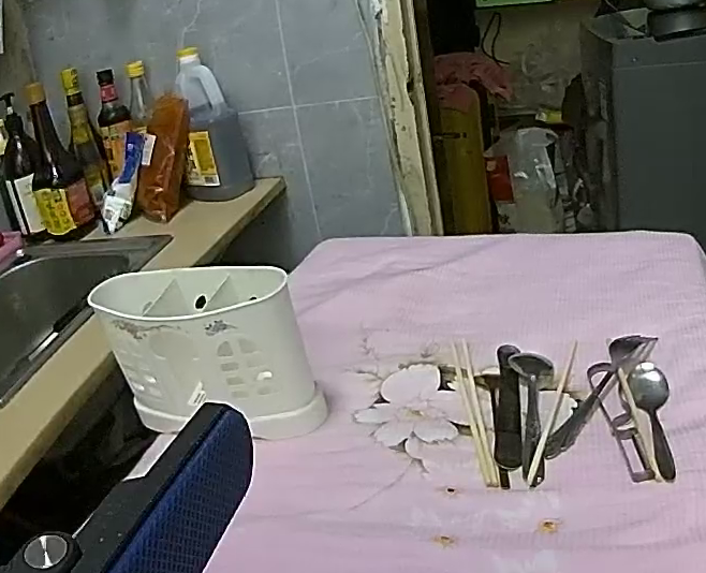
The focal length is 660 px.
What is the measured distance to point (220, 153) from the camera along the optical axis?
41.14 inches

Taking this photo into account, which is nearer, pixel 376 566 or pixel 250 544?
pixel 376 566

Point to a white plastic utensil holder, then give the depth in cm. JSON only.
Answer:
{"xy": [208, 355], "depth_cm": 50.6}

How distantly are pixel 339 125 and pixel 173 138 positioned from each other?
10.88 inches

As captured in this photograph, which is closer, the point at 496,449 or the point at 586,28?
the point at 496,449

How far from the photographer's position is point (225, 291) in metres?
0.553

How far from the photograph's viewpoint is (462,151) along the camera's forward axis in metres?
1.898

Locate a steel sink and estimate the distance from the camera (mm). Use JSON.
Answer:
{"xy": [24, 296], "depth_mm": 1035}

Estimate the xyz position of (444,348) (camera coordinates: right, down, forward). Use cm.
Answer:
(8.2, 5.6, 59.7)

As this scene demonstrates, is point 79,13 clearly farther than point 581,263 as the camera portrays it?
Yes

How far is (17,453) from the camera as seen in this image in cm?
56.2

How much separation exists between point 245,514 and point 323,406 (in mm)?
126

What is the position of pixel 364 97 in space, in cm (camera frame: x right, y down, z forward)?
(1.2, -30.1, 103.2)

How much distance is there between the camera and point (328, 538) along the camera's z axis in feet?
1.392

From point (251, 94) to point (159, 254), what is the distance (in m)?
0.333

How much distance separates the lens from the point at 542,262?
2.295 ft

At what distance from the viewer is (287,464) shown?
505 millimetres

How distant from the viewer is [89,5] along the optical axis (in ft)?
3.574

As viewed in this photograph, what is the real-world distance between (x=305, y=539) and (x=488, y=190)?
65.47 inches
